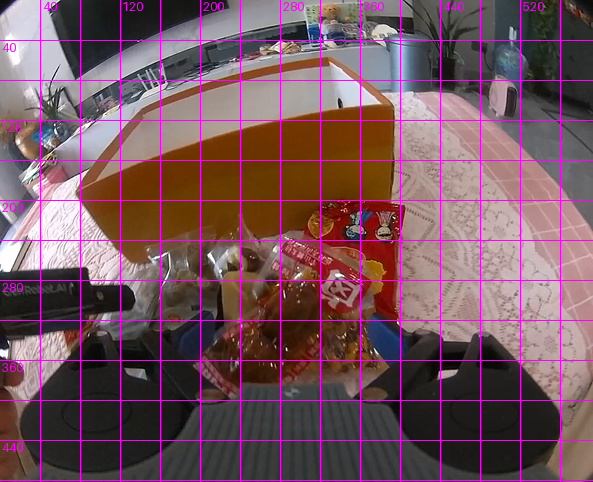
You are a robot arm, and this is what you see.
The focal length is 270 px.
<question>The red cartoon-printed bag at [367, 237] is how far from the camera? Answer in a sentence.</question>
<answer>The camera is separated from the red cartoon-printed bag at [367, 237] by 0.220 metres.</answer>
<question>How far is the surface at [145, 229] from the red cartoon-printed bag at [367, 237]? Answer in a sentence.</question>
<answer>The actual distance between the surface at [145, 229] and the red cartoon-printed bag at [367, 237] is close to 0.208 metres.</answer>
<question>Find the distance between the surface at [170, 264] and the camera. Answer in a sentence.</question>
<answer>From the lens, the surface at [170, 264] is about 0.222 metres away.</answer>
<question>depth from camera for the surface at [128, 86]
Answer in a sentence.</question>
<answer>From where the picture was taken, the surface at [128, 86] is about 1.469 metres away.</answer>
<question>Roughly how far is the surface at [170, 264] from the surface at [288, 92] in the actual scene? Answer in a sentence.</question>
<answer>A string stretched from the surface at [170, 264] to the surface at [288, 92] would measure 0.288 metres.</answer>
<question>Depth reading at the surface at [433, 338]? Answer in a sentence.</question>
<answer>The surface at [433, 338] appears at a camera distance of 0.086 metres.</answer>
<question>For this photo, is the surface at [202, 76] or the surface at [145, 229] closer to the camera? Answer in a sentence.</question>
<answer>Comparing the surface at [202, 76] and the surface at [145, 229], the smaller distance from the camera belongs to the surface at [145, 229].</answer>
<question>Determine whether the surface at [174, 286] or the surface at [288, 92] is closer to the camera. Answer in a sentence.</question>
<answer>In the comparison between the surface at [174, 286] and the surface at [288, 92], the closer to the camera is the surface at [174, 286].</answer>
